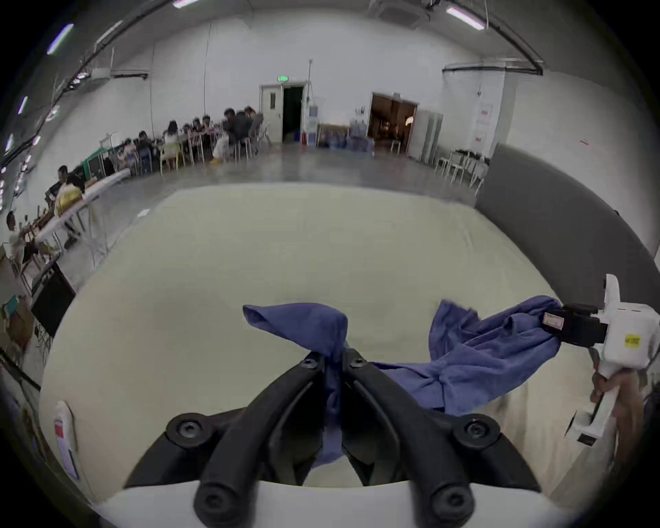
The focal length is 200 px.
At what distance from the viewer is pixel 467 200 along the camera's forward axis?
9.888 ft

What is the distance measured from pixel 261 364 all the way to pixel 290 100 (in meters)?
7.001

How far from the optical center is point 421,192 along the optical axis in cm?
287.9

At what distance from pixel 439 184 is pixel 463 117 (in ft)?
14.985

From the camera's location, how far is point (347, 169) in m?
3.407

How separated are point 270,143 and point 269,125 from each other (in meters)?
0.605

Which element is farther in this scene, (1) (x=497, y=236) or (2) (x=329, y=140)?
(2) (x=329, y=140)

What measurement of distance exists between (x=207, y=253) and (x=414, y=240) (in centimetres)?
68.6

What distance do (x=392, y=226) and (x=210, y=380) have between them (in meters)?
0.722

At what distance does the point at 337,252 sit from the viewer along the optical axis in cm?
56.2

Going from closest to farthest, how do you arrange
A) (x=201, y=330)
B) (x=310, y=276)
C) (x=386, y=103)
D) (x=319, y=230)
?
(x=201, y=330)
(x=310, y=276)
(x=319, y=230)
(x=386, y=103)

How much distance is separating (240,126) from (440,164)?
5613 mm

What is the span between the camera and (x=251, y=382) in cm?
27.6

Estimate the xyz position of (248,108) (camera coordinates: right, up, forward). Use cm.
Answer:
(-205.3, 389.7, 358.2)

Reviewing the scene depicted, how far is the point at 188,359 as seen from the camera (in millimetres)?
281

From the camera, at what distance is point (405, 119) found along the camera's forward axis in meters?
5.407

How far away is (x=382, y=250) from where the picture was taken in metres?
0.590

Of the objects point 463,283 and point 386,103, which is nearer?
point 463,283

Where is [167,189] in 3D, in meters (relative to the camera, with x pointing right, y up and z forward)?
(-2.645, 1.224, 2.305)

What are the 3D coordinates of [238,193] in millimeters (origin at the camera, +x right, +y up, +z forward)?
(-453, 349, 859)

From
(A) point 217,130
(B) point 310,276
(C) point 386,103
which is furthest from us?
(C) point 386,103

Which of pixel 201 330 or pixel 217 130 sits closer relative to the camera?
pixel 201 330

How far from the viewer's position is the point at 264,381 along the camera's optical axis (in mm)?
282
